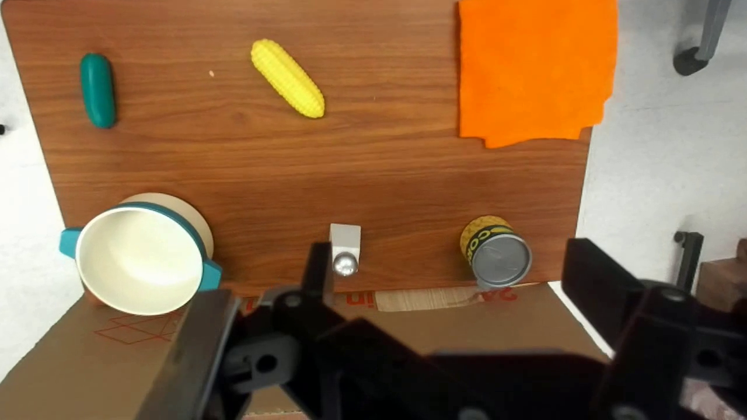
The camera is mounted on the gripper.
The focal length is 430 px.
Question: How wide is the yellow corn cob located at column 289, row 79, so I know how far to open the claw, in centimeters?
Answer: About 3.4 cm.

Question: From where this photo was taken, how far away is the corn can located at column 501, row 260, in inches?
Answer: About 18.0 in.

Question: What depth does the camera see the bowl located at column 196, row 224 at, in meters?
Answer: About 0.451 m.

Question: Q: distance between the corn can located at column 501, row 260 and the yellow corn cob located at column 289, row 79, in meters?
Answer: About 0.285 m.

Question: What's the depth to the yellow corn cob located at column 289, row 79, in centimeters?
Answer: About 40.9 cm.

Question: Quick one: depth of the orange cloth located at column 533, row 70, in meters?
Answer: About 0.437 m.

